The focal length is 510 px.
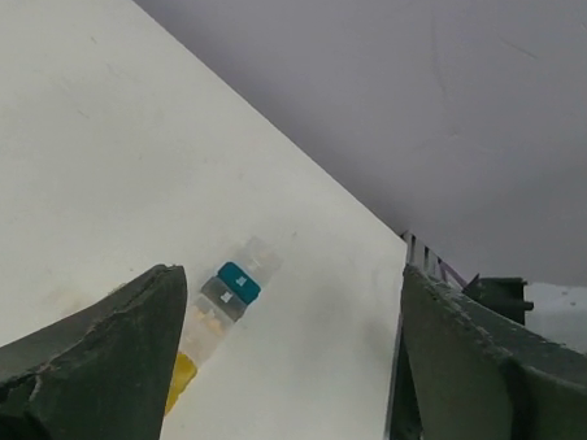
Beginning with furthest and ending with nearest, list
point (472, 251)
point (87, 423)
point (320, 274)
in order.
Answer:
point (472, 251), point (320, 274), point (87, 423)

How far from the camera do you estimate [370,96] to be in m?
0.750

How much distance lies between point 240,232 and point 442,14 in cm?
41.3

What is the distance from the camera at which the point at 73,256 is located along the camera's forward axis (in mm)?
378

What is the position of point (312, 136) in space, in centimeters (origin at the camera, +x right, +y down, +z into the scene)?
(2.9, -13.0, 79.6)

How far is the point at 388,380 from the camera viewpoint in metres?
0.531

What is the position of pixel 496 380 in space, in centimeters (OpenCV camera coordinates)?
(3.1, 2.4, 7.7)

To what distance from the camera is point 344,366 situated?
0.502 metres

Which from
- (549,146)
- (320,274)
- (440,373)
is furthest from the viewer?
(549,146)

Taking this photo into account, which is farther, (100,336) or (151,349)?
(151,349)

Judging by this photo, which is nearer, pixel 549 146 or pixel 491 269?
pixel 549 146

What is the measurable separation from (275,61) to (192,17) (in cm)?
14.1

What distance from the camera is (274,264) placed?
534 mm

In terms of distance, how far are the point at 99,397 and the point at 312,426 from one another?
0.368 meters

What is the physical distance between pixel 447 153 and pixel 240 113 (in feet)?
1.025

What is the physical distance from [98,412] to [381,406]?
1.484ft

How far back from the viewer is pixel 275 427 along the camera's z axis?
39.8cm

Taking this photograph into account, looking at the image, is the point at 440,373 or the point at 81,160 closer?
the point at 440,373

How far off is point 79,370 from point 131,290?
41 millimetres

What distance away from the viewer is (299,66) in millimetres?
753

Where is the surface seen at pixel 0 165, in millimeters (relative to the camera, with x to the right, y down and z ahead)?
(-226, -42, 388)

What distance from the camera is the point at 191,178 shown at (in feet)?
1.763

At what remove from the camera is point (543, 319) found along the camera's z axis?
47.4 centimetres
